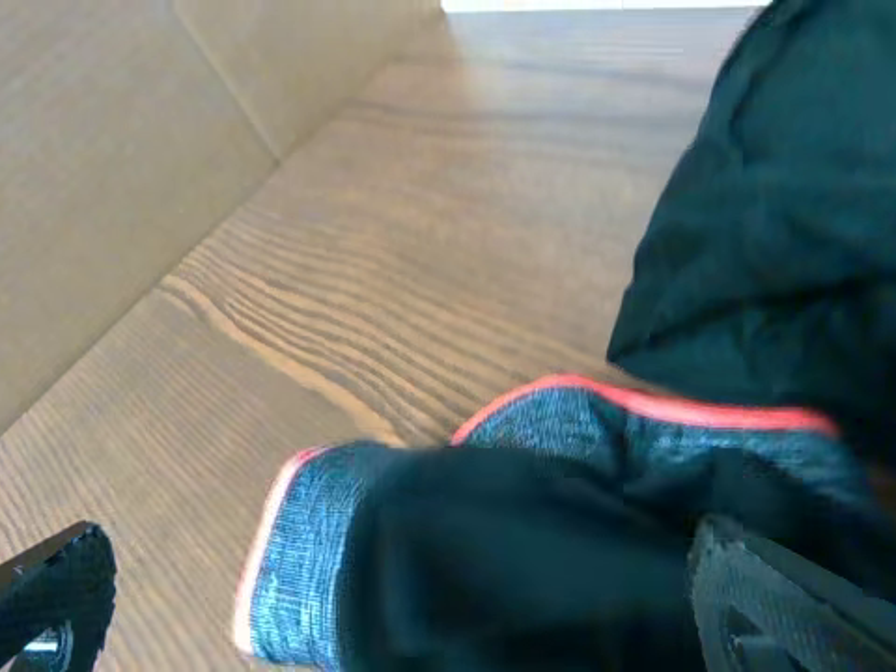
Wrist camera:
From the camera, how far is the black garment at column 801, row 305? It's 0.183 m away.
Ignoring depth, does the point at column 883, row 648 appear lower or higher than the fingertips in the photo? The point at column 883, row 648 is lower in the photo.
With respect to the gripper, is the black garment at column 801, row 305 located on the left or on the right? Pretty sure it's right.
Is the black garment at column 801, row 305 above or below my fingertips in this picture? The black garment at column 801, row 305 appears above the fingertips in the picture.
